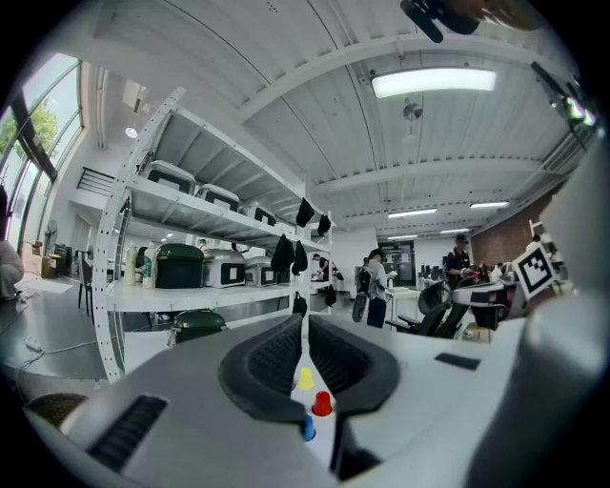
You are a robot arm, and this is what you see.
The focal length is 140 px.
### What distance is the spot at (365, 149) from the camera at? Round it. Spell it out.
one hundred eighty-six centimetres

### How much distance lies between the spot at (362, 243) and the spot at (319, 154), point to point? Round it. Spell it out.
three hundred eighty-six centimetres

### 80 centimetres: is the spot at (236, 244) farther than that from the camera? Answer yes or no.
yes

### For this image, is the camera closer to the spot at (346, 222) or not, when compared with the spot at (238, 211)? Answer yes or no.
no

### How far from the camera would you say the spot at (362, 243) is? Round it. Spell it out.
five hundred twelve centimetres

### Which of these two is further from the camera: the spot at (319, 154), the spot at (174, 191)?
the spot at (319, 154)

